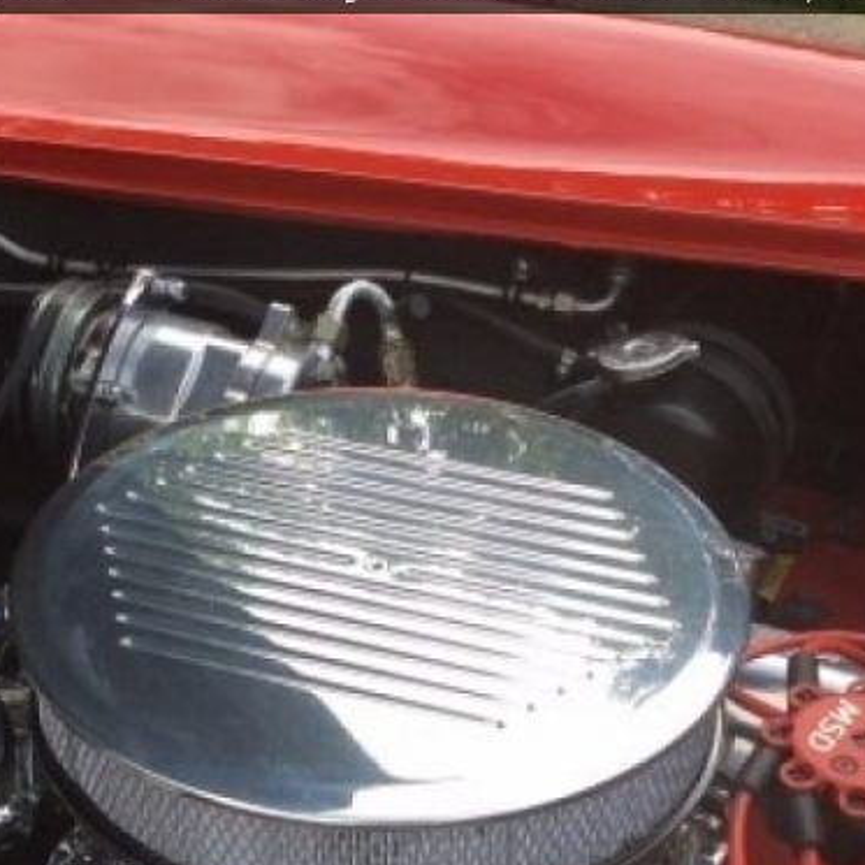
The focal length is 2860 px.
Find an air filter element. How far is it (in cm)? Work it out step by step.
Pixel: (381, 650)
Edges: (19, 643), (736, 657)
Span in the image = sqrt((736 - 19)^2 + (657 - 643)^2) = 717 px
Real span ≈ 34.6 cm
Depth = focal length * real span / span in the image = 2860 * 34.6 / 717 = 138.0 cm
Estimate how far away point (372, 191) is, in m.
1.779
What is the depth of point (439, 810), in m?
1.309
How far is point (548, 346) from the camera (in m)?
1.807
